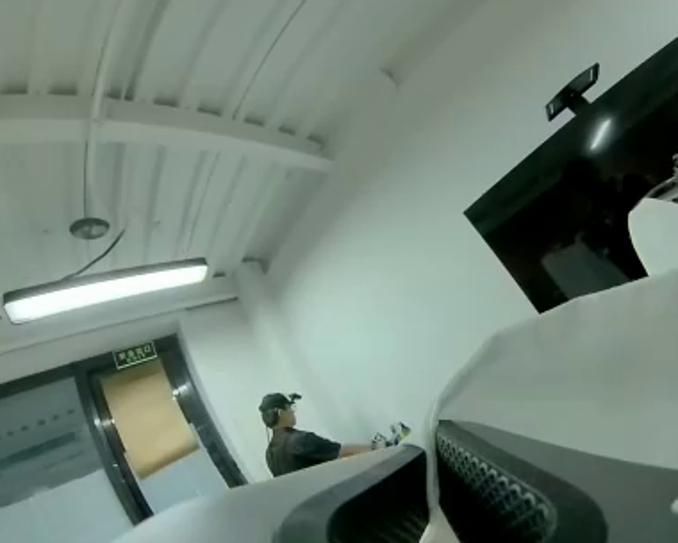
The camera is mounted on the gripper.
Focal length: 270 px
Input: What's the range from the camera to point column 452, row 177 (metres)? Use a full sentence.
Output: Measured from the camera, point column 452, row 177 is 1.31 m away.
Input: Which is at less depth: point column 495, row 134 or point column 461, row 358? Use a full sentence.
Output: In the comparison between point column 495, row 134 and point column 461, row 358, the closer to the camera is point column 495, row 134.
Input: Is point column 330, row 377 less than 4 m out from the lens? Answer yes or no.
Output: Yes.
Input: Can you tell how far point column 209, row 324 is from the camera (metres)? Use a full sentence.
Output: From the viewpoint of this photo, point column 209, row 324 is 2.48 m away.
